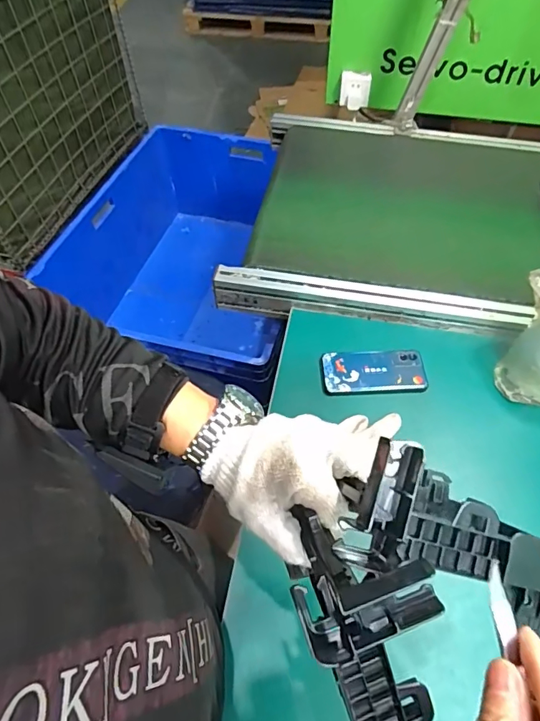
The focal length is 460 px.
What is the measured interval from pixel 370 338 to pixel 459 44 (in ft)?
3.242

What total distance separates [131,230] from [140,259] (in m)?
0.097

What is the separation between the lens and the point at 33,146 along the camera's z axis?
1.686 meters

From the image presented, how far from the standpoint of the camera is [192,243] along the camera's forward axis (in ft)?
5.358

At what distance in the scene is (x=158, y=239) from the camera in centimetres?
153.2

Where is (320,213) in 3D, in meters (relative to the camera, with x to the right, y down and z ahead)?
(0.103, -0.297, 0.911)

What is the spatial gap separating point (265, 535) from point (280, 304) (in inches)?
20.45

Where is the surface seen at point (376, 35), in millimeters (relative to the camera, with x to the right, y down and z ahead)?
(303, -916, 1249)

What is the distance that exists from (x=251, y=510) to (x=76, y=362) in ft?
0.576

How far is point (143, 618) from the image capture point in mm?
279

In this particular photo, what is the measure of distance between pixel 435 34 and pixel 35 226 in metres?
1.516

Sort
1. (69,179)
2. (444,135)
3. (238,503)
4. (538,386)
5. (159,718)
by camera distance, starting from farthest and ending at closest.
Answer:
(69,179) > (444,135) > (538,386) > (238,503) > (159,718)

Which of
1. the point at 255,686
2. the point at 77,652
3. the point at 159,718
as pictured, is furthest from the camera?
the point at 255,686

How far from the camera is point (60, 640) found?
20.1cm

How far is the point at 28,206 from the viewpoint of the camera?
1742mm

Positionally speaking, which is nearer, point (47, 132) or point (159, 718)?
point (159, 718)

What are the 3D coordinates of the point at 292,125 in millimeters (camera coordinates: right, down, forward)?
(58, -581, 1115)

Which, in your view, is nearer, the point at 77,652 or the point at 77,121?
the point at 77,652

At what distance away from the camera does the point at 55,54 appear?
1671mm

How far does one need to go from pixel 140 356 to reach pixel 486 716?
0.324 m

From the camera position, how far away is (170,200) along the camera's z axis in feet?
5.145

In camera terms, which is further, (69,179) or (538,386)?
(69,179)

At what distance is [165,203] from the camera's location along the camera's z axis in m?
1.579
